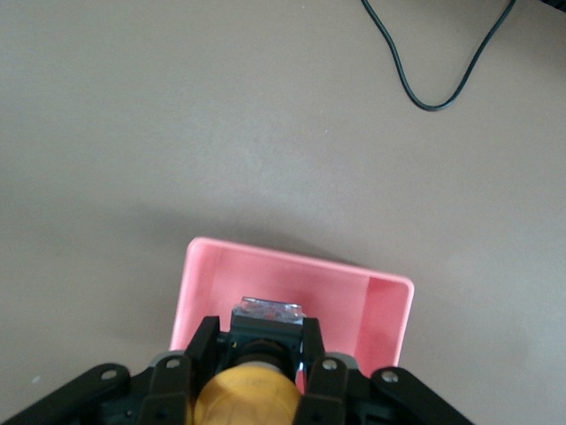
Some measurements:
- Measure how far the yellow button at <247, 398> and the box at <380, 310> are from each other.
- about 16.5 cm
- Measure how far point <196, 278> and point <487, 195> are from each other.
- about 24.2 cm
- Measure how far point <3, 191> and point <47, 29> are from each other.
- about 13.6 cm
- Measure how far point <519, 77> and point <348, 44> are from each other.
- about 14.5 cm
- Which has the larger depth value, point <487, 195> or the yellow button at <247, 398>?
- point <487, 195>
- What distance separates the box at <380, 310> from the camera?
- about 25.2 cm
